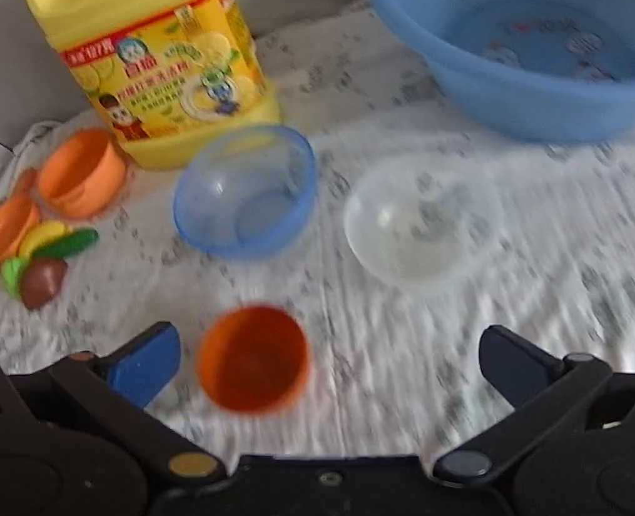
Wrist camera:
* **distance from camera to the small dark-orange bowl near (254, 360):** 27.5 centimetres
* **the translucent blue bowl near (245, 191) z distance from camera:** 36.1 centimetres
* **which nearer the yellow detergent jug near (151, 47) vs the big blue basin near (545, 10):** the yellow detergent jug
* **direct distance the translucent blue bowl near (245, 191)–the big blue basin near (545, 10):** 32.9 centimetres
* **the spot at (208, 258) distance from viewpoint:** 33.6 centimetres
